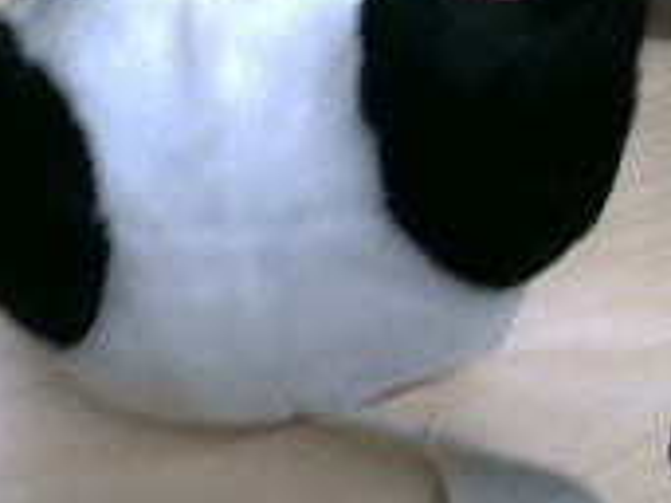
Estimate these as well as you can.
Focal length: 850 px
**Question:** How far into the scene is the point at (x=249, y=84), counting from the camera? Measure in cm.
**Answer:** 16.3 cm

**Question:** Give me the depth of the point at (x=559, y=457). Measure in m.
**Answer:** 0.229 m

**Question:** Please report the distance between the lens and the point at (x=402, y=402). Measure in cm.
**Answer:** 23.3 cm

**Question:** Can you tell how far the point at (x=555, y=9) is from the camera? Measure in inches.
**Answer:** 5.3 in

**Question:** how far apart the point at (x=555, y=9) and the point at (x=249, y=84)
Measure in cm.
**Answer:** 5.7 cm

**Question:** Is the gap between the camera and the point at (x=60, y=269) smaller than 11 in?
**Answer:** Yes

